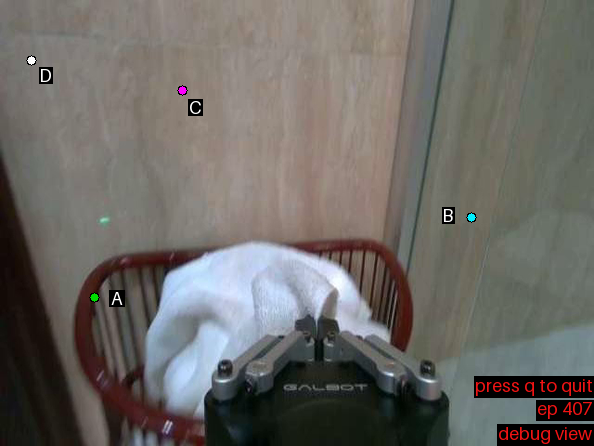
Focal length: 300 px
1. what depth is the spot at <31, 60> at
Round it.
32 cm.
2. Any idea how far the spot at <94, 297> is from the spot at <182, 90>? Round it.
21 cm.
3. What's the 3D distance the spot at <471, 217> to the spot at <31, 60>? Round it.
53 cm.
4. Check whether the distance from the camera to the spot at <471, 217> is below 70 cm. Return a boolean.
True
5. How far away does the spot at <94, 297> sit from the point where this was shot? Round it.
35 cm.
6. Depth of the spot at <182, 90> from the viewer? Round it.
37 cm.
